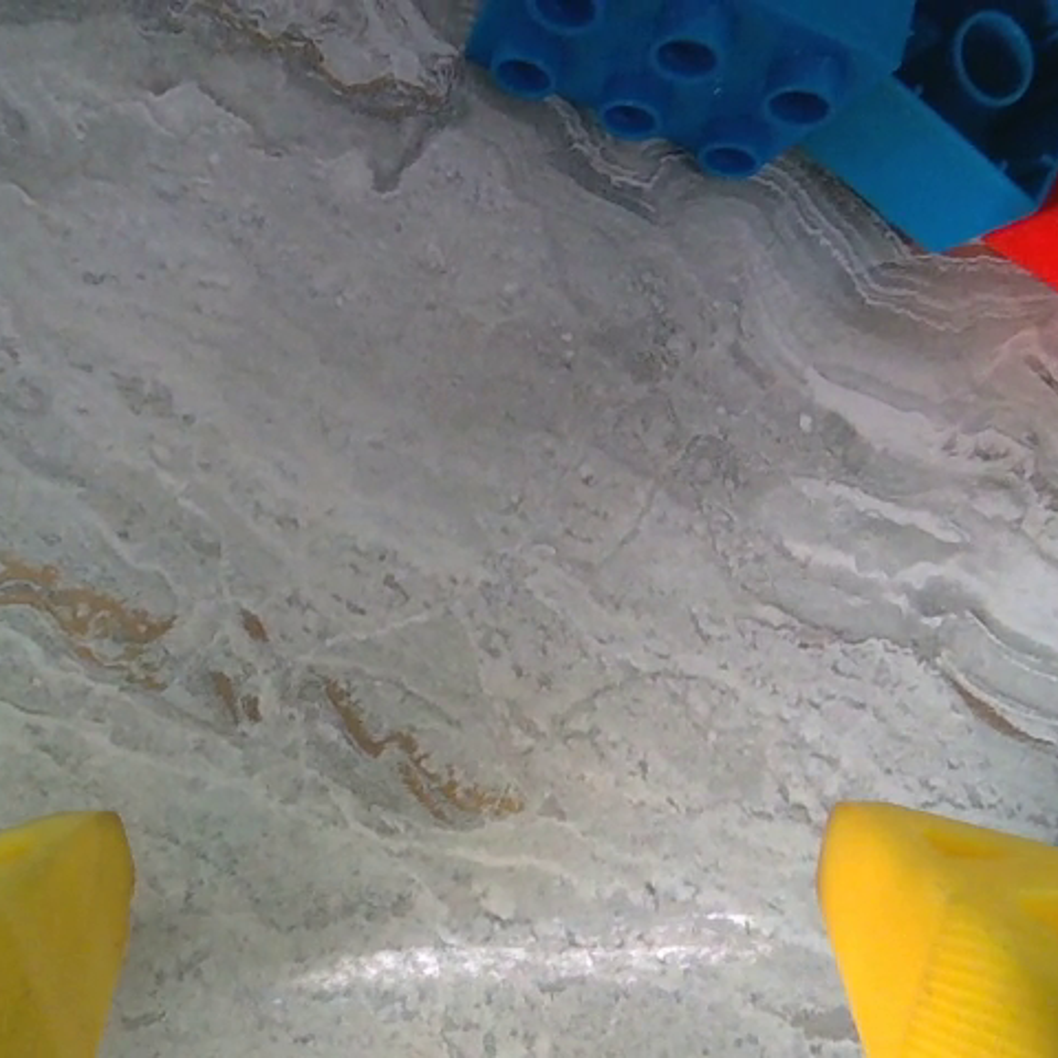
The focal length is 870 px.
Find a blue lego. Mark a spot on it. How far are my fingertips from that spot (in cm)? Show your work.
Where the fingertips would meet: pixel (470, 855), depth ≈ 9.3 cm
Blue lego: pixel (728, 78), depth ≈ 11.0 cm
Forward = object depth − fingertip depth = 11.0 − 9.3 = 1.7 cm
Right of the fingertips ≈ 3.3 cm
Down from the fingertips ≈ -9.3 cm
Total distance = √(forward² + right² + down²) = √(1.7² + 3.3² + (-9.3)²) = 10.0 cm
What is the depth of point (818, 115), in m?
0.109
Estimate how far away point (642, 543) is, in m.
0.128
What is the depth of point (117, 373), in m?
0.111
